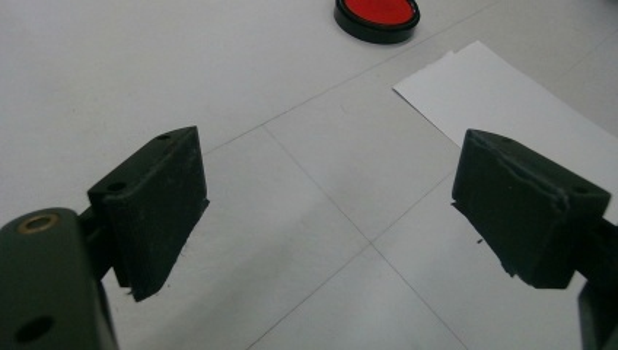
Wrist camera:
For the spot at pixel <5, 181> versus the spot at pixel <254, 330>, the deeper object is the spot at pixel <5, 181>.
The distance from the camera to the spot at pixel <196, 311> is 13 centimetres.
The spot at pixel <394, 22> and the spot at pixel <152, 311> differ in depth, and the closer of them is the spot at pixel <152, 311>.
